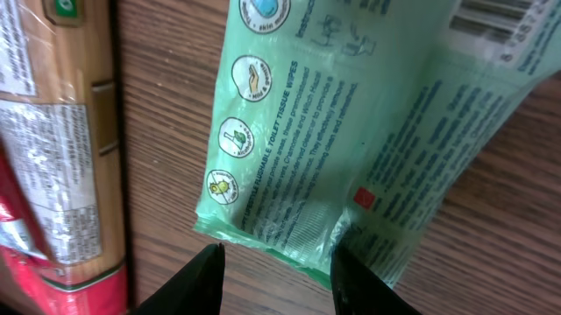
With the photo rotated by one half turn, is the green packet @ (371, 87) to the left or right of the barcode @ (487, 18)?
right

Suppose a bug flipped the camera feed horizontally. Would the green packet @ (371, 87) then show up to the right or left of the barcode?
right

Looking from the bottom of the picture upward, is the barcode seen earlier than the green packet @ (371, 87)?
no

